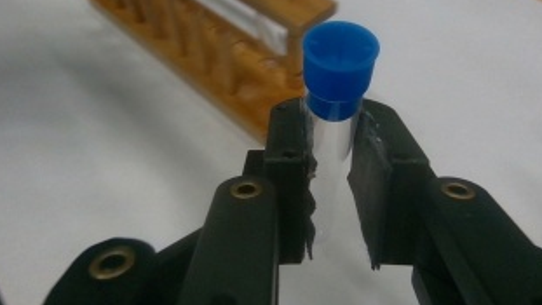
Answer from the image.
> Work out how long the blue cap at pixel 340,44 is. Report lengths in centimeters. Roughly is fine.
2
